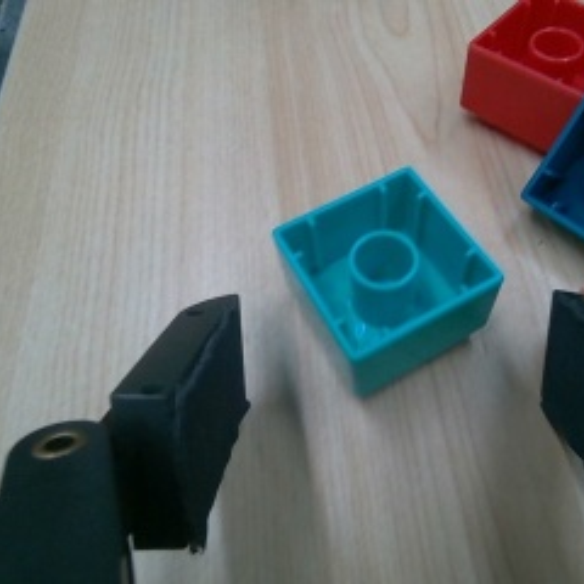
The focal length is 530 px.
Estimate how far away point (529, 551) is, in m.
0.092
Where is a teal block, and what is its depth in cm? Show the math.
Pixel: (385, 290)
Edges: (352, 192), (440, 352)
Size in the image = √((440 - 352)² + (352 - 192)²) = 183 px
Real size ≈ 3.6 cm
Depth = focal length × real size / size in the image = 530 × 3.6 / 183 = 10.4 cm
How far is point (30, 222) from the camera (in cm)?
13.5
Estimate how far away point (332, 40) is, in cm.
16.6
